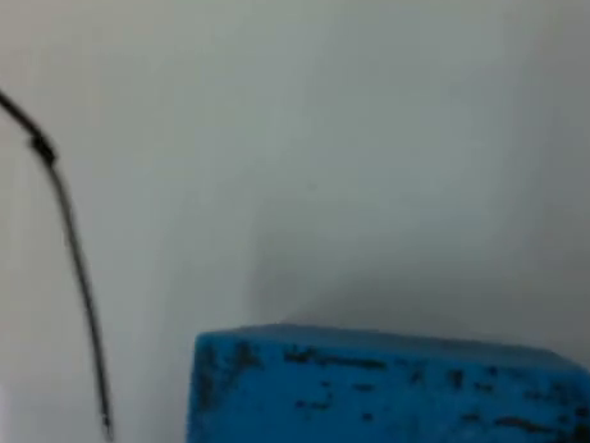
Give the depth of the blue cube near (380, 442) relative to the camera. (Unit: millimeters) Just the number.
101

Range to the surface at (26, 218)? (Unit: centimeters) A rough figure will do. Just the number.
17

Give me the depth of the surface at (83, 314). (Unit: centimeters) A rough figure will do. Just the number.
17

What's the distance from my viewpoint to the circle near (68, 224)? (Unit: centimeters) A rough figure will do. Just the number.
17

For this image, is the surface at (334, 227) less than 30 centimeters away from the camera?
Yes.

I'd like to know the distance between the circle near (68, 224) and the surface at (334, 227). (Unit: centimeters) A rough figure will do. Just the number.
6

